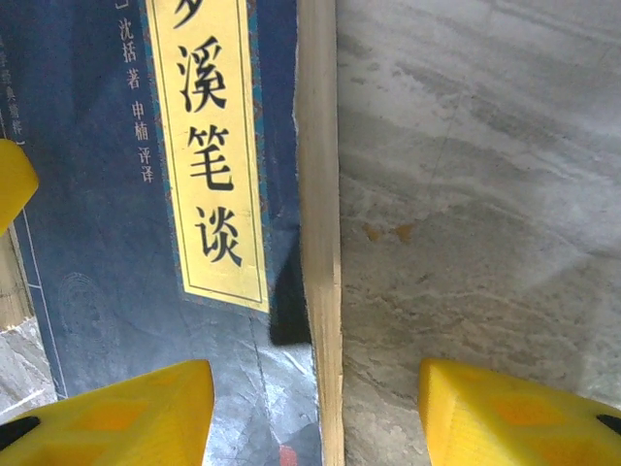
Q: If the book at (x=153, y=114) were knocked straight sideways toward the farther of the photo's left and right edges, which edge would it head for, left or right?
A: right
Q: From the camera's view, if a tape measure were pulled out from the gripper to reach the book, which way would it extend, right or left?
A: left
